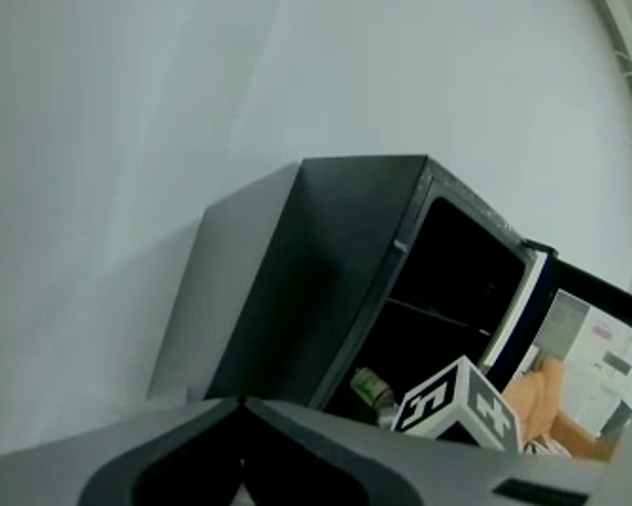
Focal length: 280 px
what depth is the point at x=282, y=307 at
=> 20 inches
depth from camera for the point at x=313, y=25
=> 22 inches
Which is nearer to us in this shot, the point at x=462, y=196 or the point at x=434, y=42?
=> The point at x=462, y=196
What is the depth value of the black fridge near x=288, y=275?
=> 21 inches
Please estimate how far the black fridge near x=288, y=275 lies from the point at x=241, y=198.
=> 8 inches
